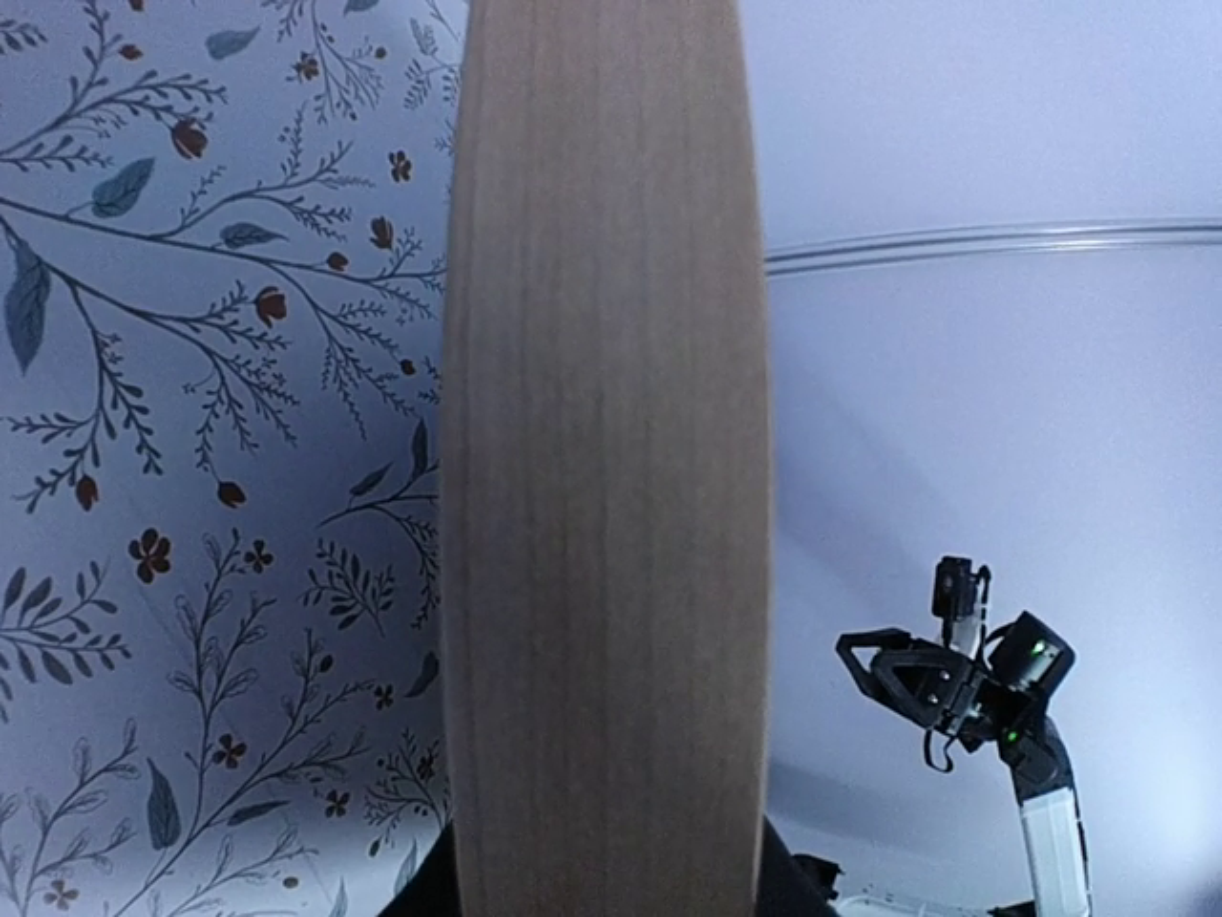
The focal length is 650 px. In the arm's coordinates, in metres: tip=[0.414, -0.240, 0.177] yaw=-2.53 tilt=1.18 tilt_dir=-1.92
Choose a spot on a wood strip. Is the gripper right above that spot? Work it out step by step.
Wood strip: at (608, 415)
Where the gripper would land: (137, 633)
Offset right in the picture ≈ -0.042 m (measured parallel to the ground, though from here the point appears right of the landing spot)
Offset up in the picture ≈ 0.050 m
Picture right, in the arm's axes = (cos(yaw), sin(yaw)) = (cos(-2.53), sin(-2.53)) = (-0.819, -0.574)
Picture up, in the arm's axes = (-sin(yaw), cos(yaw)) = (0.574, -0.819)
Move = offset right × picture right + offset up × picture up = -0.042 × (-0.819, -0.574) + 0.050 × (0.574, -0.819) = (0.063, -0.017) m
Goal = tip + move = (0.414, -0.240) + (0.063, -0.017) = (0.477, -0.257) m
Distance to move = √(0.063² + (-0.017)²) = 0.065 m
Lined up (within 0.02 m)? 0.065 ≥ 0.02, so no
